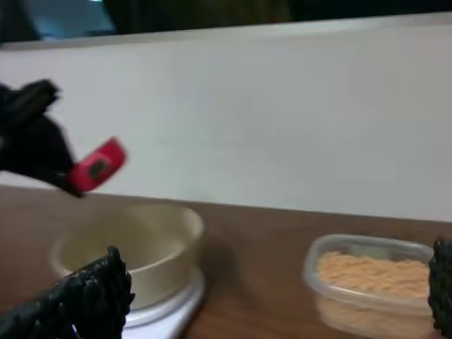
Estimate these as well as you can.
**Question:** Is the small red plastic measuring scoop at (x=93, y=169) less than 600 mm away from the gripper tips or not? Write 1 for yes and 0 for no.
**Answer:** 1

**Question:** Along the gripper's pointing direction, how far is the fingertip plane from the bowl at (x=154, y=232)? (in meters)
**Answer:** roughly 0.291 m

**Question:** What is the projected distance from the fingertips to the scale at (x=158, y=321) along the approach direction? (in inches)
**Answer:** roughly 6.5 in

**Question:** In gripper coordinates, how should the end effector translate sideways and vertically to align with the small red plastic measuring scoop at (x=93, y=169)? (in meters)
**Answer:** left 0.164 m / down 0.046 m

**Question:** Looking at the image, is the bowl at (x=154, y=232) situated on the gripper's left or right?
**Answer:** left

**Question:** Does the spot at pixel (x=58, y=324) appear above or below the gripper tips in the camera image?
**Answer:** below

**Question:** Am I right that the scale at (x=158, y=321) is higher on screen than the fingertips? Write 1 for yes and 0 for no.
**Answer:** 0

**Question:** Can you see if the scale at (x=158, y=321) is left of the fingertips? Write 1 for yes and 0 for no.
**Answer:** 1

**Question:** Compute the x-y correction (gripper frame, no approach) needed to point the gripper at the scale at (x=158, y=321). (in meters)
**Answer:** left 0.129 m / down 0.228 m

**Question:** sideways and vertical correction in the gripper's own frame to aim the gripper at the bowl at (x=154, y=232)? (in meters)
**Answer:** left 0.172 m / down 0.198 m

